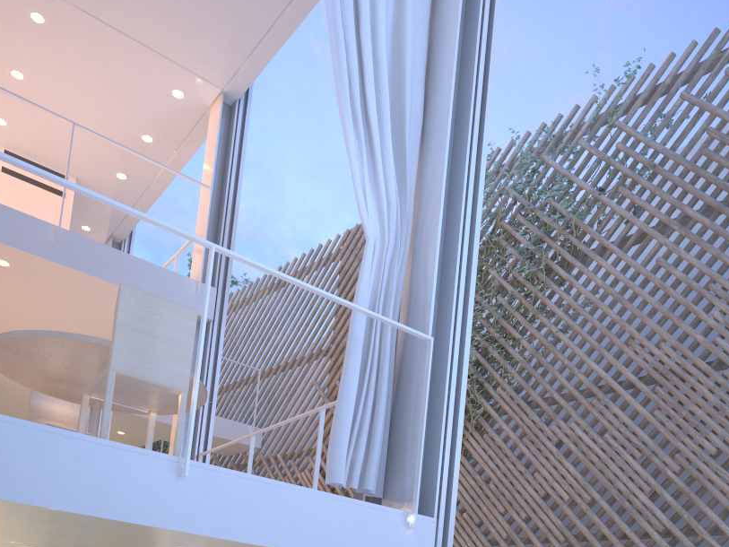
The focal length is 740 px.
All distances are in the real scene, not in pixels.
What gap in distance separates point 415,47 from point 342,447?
1.26 metres

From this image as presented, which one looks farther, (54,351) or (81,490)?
(54,351)

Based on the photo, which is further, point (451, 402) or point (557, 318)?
point (557, 318)

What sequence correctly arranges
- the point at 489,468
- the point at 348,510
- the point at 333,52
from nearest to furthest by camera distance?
the point at 348,510 → the point at 333,52 → the point at 489,468

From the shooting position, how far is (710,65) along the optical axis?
4.29m

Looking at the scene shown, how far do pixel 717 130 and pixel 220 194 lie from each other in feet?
7.97

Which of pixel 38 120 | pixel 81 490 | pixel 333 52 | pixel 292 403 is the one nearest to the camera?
pixel 81 490

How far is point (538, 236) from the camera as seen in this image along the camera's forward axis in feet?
15.0

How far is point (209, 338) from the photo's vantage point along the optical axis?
3.88 meters

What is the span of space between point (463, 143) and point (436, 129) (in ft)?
0.29

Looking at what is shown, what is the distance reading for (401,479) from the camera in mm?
2052

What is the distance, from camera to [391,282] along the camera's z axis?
2321 mm

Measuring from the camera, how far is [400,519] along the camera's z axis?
1923 millimetres

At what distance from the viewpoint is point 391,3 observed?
2699 mm

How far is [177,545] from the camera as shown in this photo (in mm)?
1824

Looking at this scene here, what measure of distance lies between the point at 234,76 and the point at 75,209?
6.08ft

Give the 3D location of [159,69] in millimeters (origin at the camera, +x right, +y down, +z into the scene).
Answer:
(-1004, -912, 4356)

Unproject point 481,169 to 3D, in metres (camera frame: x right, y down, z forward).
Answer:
(0.35, -0.28, 2.52)

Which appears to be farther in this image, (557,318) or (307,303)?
(307,303)

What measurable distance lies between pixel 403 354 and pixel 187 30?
94.9 inches

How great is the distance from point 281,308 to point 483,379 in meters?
2.61

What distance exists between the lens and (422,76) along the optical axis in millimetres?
2636

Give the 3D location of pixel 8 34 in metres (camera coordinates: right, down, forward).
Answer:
(-1.68, -1.03, 4.28)
